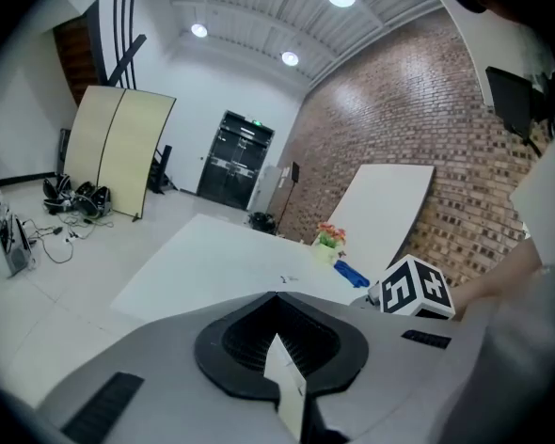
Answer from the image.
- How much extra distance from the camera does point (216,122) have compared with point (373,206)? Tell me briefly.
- 2.79 metres more distance.
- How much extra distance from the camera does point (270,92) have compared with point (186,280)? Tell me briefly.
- 3.91 metres more distance.
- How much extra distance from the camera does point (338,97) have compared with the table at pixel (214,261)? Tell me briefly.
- 2.13 metres more distance.
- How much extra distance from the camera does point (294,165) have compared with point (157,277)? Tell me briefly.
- 2.58 metres more distance.
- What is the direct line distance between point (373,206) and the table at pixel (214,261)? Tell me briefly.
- It comes to 1.42 metres.
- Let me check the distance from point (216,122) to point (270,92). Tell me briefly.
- About 2.29 metres, straight-line.
